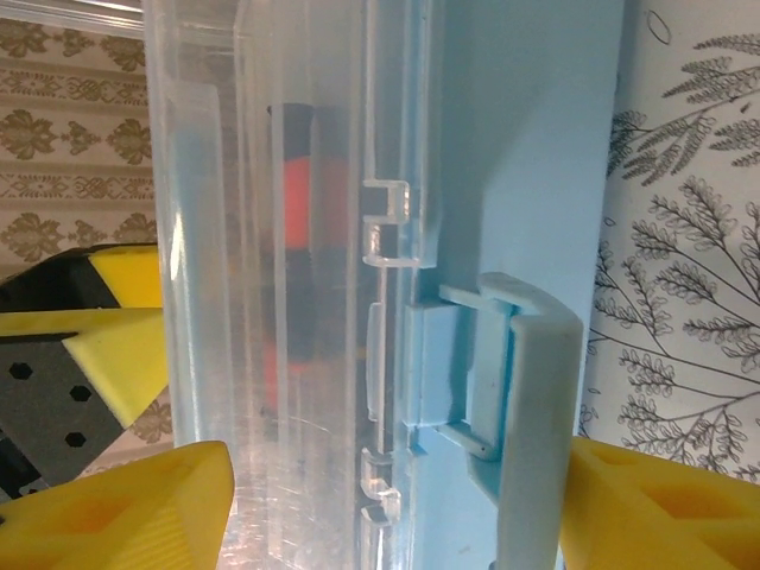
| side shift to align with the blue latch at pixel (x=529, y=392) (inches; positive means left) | -0.9 |
